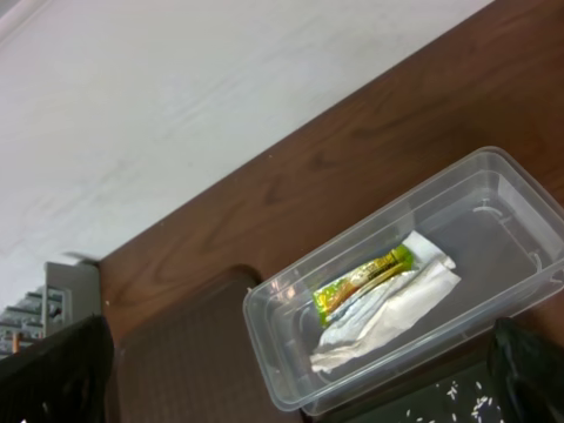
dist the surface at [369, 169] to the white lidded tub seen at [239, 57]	not visible
estimated depth of the surface at [176, 223]	67.9 cm
